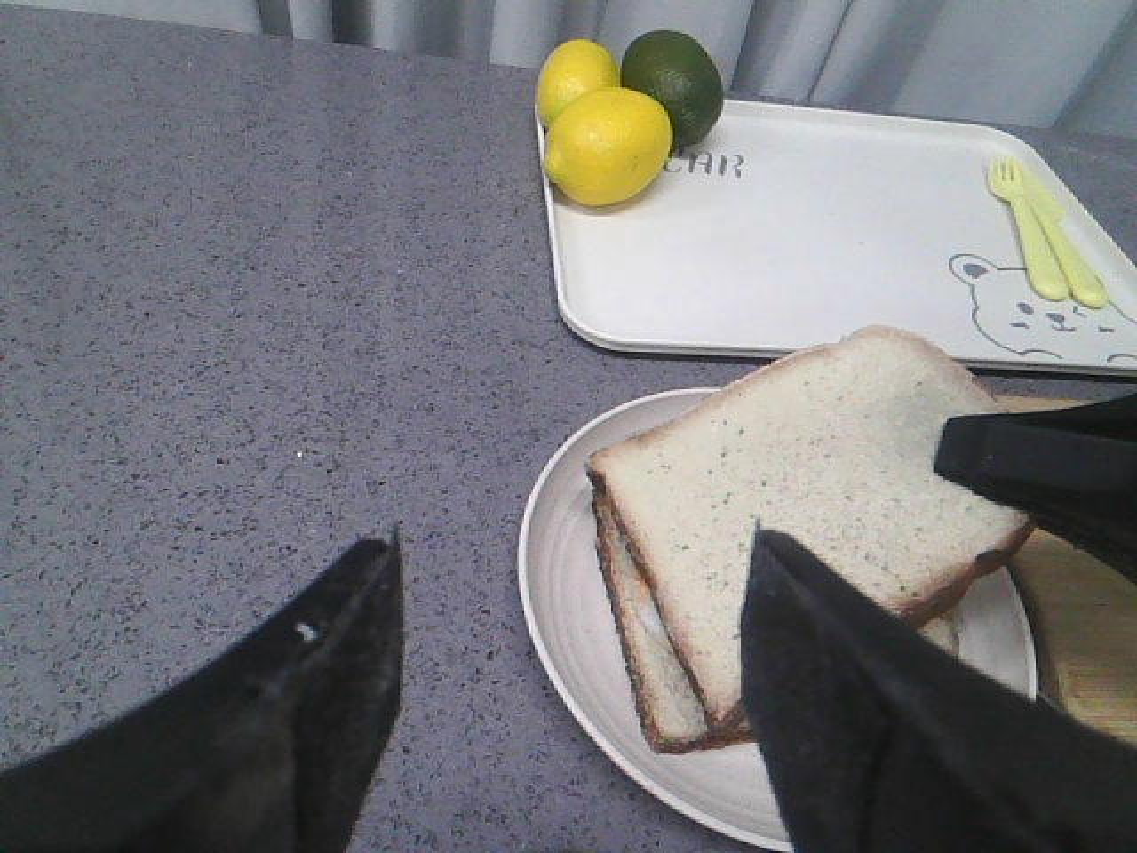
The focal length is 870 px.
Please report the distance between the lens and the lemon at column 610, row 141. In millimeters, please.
~492 mm
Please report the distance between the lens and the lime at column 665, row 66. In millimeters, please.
~546 mm
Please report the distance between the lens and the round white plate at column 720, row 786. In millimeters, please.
~297 mm
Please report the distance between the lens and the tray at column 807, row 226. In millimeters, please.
~558 mm
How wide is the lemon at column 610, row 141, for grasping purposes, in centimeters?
~7.4 cm
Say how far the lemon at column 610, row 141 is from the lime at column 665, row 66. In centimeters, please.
~9.0 cm
